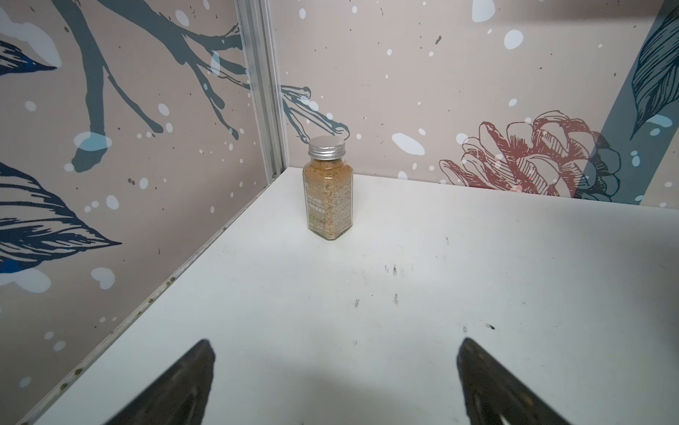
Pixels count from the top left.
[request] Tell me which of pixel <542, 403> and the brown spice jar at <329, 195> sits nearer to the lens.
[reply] pixel <542, 403>
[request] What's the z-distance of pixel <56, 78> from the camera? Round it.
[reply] 21 cm
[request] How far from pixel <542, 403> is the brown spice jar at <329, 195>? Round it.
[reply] 24 cm
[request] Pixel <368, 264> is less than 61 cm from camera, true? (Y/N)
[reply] Y
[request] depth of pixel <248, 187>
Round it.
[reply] 49 cm
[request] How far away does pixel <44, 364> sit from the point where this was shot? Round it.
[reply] 23 cm
